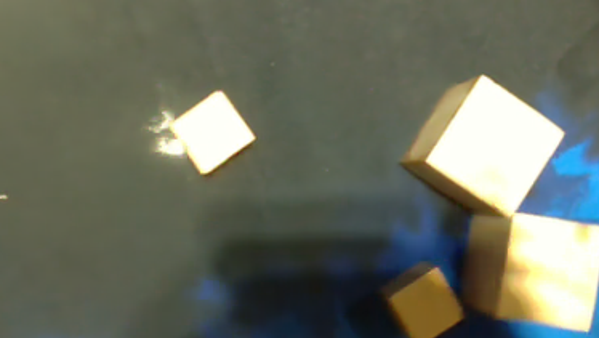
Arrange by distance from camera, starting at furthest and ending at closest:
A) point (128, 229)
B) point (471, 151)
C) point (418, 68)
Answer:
1. point (418, 68)
2. point (128, 229)
3. point (471, 151)

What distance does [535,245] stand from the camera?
14.06 inches

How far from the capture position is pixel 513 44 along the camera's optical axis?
1.342ft

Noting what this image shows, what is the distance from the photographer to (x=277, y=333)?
1.265 feet

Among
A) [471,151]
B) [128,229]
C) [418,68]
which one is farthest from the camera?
[418,68]

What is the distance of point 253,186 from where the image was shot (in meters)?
0.39

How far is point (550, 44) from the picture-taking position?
0.41 m

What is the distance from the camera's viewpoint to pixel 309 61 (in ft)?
1.29

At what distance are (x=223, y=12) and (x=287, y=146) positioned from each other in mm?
78

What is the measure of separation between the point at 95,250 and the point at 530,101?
249mm

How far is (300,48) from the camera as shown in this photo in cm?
39.2

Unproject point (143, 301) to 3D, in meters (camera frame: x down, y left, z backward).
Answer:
(0.070, 0.083, -0.376)

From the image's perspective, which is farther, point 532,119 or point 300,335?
point 300,335

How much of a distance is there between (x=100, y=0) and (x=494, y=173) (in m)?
0.22

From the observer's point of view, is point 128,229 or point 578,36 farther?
point 578,36

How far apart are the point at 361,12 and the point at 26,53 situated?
17.7 centimetres

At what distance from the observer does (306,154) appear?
0.39 metres

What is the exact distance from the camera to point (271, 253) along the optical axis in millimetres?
386

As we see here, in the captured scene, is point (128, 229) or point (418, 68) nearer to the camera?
point (128, 229)

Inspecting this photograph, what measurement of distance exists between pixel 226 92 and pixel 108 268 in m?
0.11

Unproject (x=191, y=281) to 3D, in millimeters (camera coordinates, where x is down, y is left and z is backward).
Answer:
(60, 58, -380)

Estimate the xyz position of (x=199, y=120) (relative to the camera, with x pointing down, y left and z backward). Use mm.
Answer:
(-24, 49, -355)

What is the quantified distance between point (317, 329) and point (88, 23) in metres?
0.20
